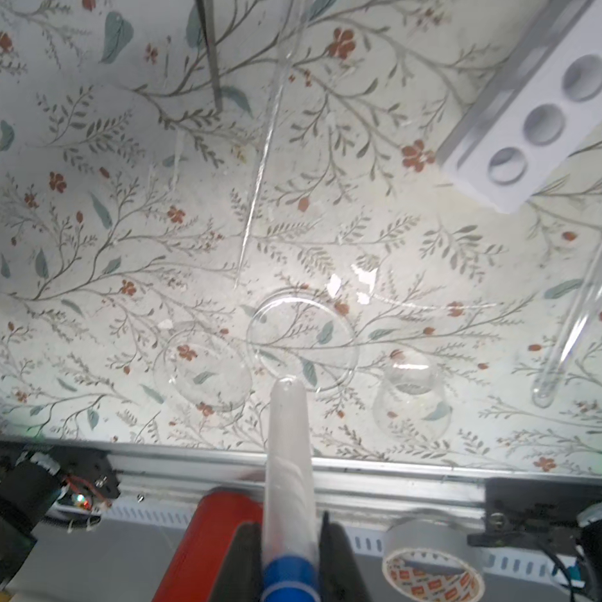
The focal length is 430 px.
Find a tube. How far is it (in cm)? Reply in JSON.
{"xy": [289, 445], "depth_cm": 11.9}
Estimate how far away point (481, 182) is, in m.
0.219
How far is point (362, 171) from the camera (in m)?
0.280
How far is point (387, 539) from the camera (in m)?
0.419
